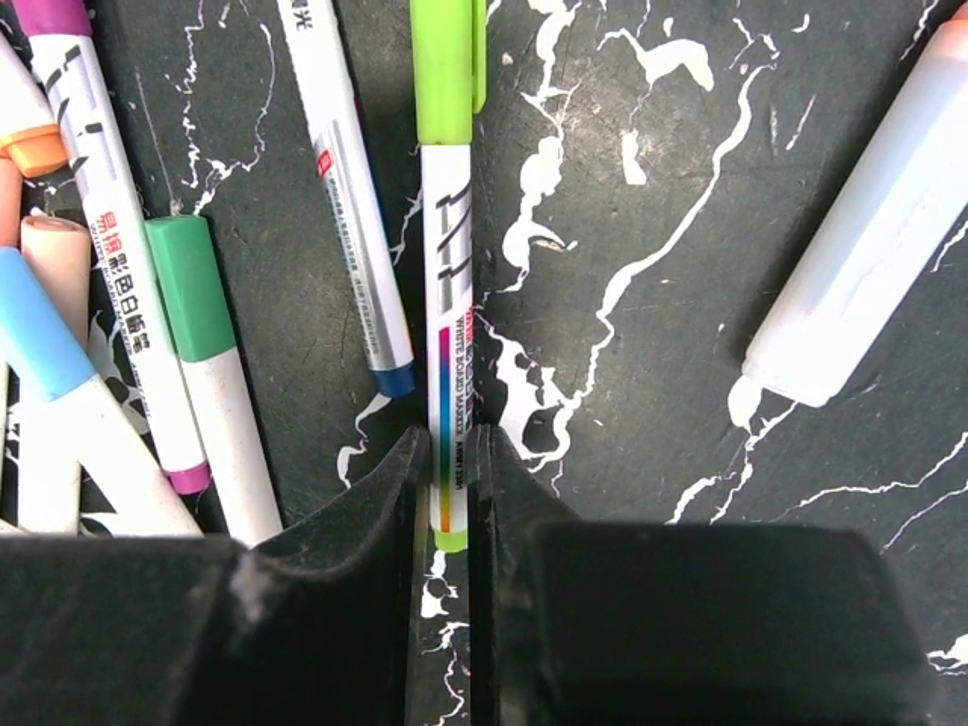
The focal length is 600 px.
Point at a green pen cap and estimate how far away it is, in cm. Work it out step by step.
Pixel: (179, 241)
Edges: (174, 216), (208, 357)
Size in the image = √((208 - 174)² + (357 - 216)²) = 145 px
True size ≈ 3.0 cm
Depth = focal length · true size / size in the image = 600 · 3.0 / 145 = 12.4 cm
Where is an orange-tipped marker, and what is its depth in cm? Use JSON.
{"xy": [32, 144], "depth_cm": 11.4}
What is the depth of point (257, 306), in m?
0.137
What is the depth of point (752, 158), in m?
0.127
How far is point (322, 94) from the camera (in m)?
0.112
